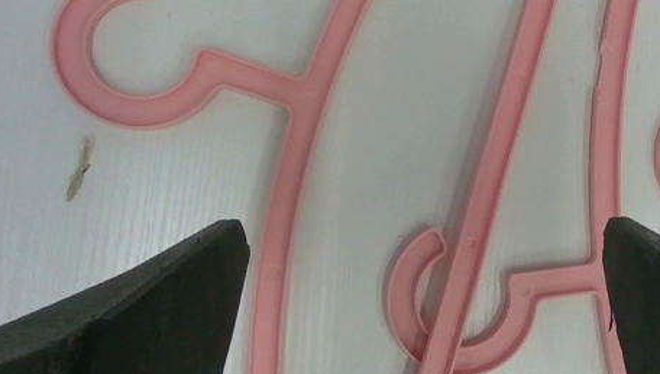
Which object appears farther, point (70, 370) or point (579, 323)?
point (579, 323)

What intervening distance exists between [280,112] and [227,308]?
7.29 inches

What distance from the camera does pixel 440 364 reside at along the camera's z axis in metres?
0.313

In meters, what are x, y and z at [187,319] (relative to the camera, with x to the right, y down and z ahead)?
(-0.025, 0.024, 0.119)

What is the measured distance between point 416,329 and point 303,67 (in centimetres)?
14.4

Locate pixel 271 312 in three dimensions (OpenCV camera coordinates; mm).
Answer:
(-27, 60, 311)

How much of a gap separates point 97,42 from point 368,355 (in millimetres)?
198

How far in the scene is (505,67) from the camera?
1.066 ft

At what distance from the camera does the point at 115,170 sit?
1.015 ft

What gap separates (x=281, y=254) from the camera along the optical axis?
1.026 ft

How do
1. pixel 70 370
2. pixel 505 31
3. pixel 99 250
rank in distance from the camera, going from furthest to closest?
pixel 505 31, pixel 99 250, pixel 70 370

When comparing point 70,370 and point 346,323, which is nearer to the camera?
point 70,370

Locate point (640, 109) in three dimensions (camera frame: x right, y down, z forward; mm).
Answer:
(176, -44, 331)

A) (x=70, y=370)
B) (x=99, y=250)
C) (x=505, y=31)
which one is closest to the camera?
(x=70, y=370)

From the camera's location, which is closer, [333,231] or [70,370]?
[70,370]

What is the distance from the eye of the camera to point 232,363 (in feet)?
1.015

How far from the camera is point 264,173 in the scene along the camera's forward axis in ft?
1.031

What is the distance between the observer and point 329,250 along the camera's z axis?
315mm

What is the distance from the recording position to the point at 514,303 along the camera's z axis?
31.9 cm

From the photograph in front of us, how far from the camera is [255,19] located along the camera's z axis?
0.318 m

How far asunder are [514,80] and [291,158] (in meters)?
0.125

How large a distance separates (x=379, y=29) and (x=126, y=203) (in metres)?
0.149

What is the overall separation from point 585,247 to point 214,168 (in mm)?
197
